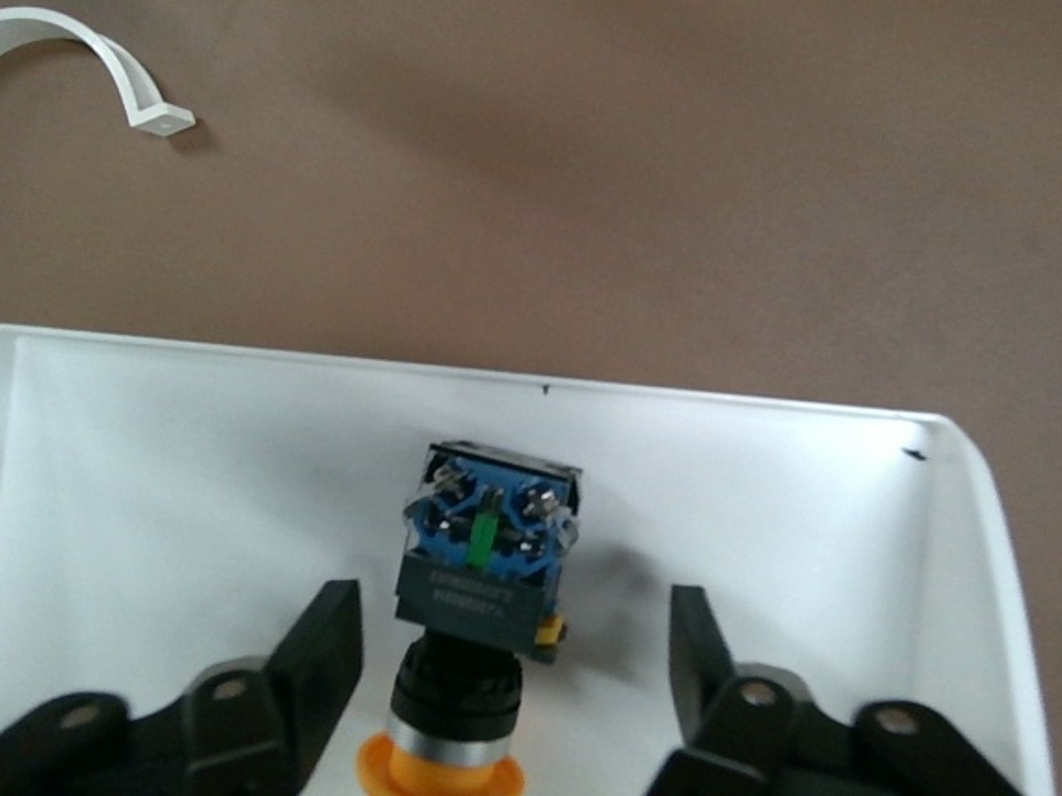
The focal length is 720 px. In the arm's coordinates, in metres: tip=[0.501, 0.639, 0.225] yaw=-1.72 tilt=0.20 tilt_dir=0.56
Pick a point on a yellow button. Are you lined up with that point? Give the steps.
Yellow button: at (478, 601)
Spot straight below the gripper: (519, 614)
Gap right in the picture ≈ -0.007 m
Gap up in the picture ≈ 0.006 m
Picture right, in the arm's axes = (cos(yaw), sin(yaw)) = (cos(-1.72), sin(-1.72)) = (-0.149, -0.989)
Picture up, in the arm's axes = (-sin(yaw), cos(yaw)) = (0.989, -0.149)
Move = gap right · picture right + gap up · picture up = -0.007 · (-0.149, -0.989) + 0.006 · (0.989, -0.149) = (0.007, 0.006) m
Goal = tip + move = (0.501, 0.639) + (0.007, 0.006) = (0.508, 0.645) m
Length of the move = √(0.007² + 0.006²) = 0.009 m
Lined up (within 0.02 m)? 0.009 < 0.02, so yes
